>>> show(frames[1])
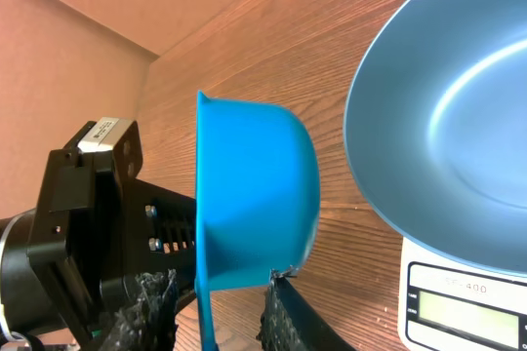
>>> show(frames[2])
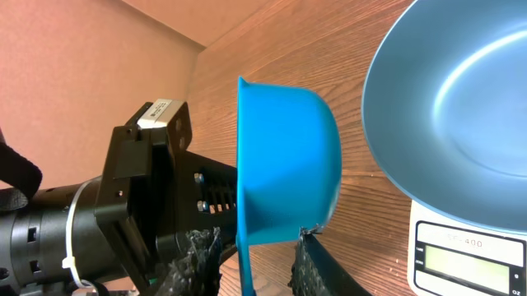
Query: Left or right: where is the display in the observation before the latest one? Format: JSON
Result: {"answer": "right"}
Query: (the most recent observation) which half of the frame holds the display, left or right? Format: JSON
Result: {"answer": "right"}
